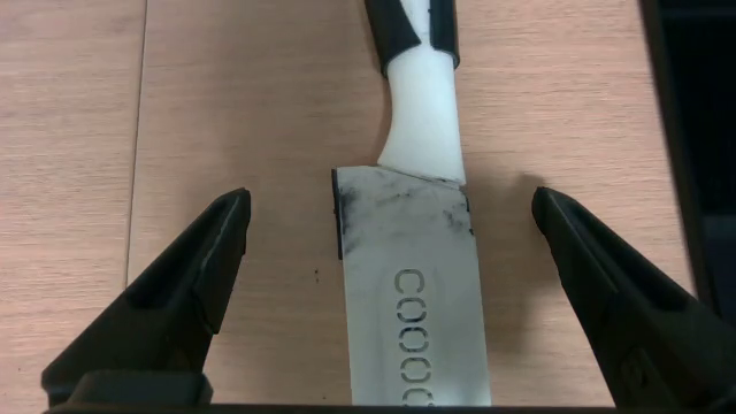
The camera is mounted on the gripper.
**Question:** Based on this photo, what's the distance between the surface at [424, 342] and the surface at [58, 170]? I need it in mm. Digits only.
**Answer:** 158

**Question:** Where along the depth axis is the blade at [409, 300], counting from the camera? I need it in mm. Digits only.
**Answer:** 121

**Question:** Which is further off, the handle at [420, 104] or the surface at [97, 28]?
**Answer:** surface at [97, 28]

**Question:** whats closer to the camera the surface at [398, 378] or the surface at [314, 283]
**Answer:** surface at [398, 378]

